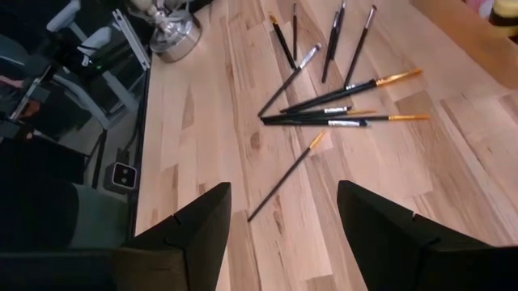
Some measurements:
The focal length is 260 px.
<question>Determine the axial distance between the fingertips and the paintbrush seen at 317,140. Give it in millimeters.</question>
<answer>243</answer>
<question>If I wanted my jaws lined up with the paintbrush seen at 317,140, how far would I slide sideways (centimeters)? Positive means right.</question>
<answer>+6.1</answer>
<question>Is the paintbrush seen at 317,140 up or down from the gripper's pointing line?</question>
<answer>down</answer>
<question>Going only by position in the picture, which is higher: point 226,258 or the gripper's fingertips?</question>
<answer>the gripper's fingertips</answer>
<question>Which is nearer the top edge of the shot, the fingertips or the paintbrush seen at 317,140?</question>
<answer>the paintbrush seen at 317,140</answer>
